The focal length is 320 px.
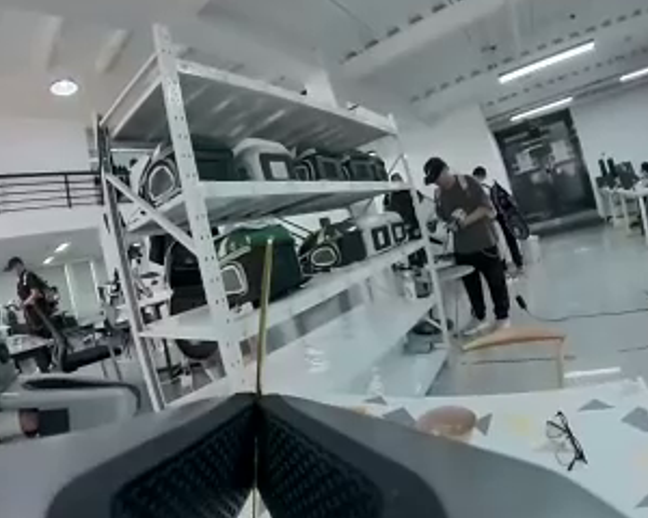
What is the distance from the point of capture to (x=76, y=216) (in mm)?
5460

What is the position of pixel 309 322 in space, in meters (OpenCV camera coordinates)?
(-0.193, 0.928, 4.716)

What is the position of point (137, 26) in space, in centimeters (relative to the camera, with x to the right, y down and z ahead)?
(-102.0, -133.0, 139.1)

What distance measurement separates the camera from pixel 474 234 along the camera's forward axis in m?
2.852

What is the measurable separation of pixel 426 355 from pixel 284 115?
1907mm

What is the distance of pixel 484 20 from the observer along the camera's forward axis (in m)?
2.716

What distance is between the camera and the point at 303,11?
2089mm

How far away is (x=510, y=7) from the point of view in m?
2.435

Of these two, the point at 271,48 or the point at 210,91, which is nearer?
the point at 210,91

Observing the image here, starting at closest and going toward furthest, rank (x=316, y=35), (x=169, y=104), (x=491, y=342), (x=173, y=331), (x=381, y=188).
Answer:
(x=169, y=104), (x=173, y=331), (x=491, y=342), (x=381, y=188), (x=316, y=35)

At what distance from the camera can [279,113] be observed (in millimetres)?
1447

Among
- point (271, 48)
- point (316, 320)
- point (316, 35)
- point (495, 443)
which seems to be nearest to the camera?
point (495, 443)

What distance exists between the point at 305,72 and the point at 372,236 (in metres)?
1.656

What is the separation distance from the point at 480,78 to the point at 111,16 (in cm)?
466.0

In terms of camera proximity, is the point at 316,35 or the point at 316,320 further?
the point at 316,320

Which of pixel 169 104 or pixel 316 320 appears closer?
pixel 169 104

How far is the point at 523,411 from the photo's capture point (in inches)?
24.47

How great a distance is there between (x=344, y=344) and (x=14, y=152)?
23.089 ft

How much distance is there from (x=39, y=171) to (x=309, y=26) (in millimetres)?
6071

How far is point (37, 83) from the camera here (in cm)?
400.9

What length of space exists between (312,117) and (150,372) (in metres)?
1.442

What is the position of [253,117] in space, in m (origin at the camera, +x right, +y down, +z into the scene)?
(-0.315, -0.663, 1.410)

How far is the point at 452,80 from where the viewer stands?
13.802 ft
